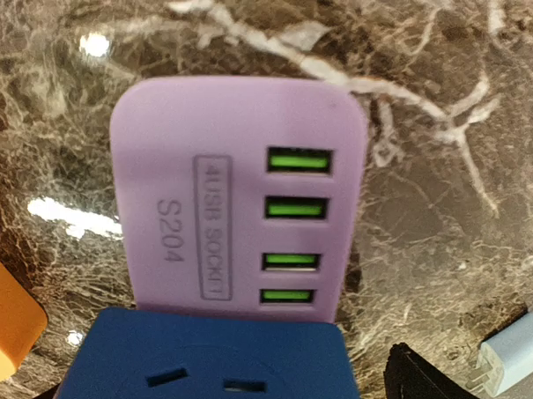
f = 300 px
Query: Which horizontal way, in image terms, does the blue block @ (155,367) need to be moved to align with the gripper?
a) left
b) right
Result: b) right
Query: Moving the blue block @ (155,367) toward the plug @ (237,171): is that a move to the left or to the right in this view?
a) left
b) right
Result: b) right
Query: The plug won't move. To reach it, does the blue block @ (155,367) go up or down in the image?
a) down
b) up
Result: b) up
